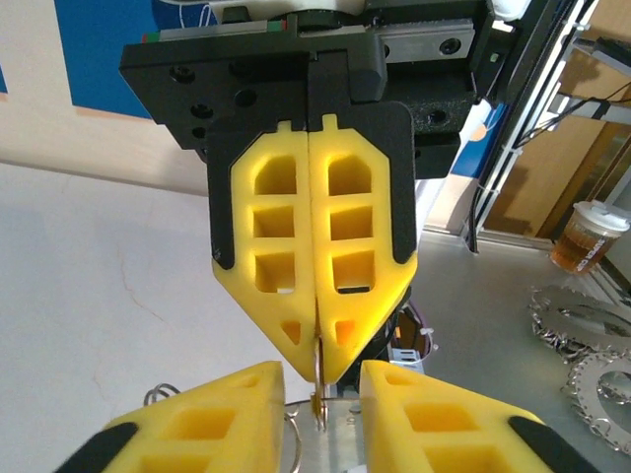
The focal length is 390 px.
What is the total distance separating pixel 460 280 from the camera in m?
0.685

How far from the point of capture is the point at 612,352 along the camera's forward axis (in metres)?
0.546

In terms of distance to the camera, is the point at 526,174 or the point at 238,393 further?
the point at 526,174

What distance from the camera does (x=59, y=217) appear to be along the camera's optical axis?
632 mm

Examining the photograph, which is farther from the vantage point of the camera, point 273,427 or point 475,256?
point 475,256

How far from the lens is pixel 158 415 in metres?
0.067

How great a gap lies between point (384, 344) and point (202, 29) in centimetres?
47.8

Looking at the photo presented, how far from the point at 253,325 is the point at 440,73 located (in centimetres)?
45.7

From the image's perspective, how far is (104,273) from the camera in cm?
55.0

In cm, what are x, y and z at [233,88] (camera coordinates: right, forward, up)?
(-2.3, 10.6, 4.1)

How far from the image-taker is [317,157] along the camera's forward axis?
9.2 cm

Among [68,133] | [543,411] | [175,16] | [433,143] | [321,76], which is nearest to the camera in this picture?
[321,76]

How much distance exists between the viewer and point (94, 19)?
615mm

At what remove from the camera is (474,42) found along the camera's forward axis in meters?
0.109

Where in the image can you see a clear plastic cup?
[590, 236]

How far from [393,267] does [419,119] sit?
0.059 meters

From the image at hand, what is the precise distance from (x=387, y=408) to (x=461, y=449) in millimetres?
13

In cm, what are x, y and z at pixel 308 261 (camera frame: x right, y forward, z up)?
(-0.2, 9.2, -0.6)
